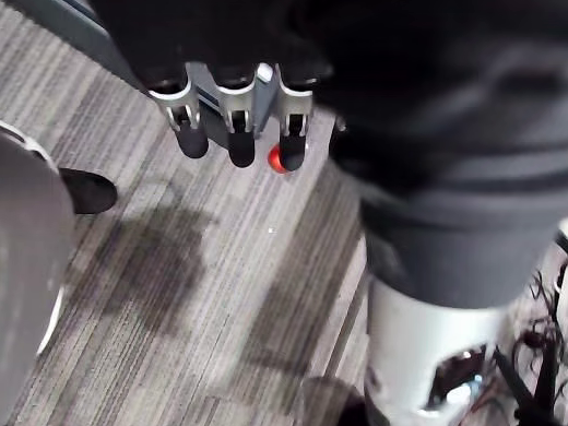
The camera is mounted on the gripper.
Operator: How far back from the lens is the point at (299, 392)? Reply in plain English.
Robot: The picture puts the point at (299, 392) at a depth of 67.3 cm.
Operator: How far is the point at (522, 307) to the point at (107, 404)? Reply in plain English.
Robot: distance from the point at (522, 307) to the point at (107, 404) is roughly 114.3 cm
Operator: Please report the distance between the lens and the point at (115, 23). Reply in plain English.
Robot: The point at (115, 23) is at a depth of 8.6 cm.
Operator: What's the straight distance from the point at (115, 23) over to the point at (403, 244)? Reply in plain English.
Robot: A string stretched from the point at (115, 23) to the point at (403, 244) would measure 8.8 cm.
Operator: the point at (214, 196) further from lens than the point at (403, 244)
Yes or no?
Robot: Yes.
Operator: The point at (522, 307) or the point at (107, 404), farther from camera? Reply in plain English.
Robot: Given the point at (522, 307) and the point at (107, 404), the farther one from the lens is the point at (522, 307).
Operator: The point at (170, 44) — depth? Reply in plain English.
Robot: The distance from the camera to the point at (170, 44) is 9.2 cm.
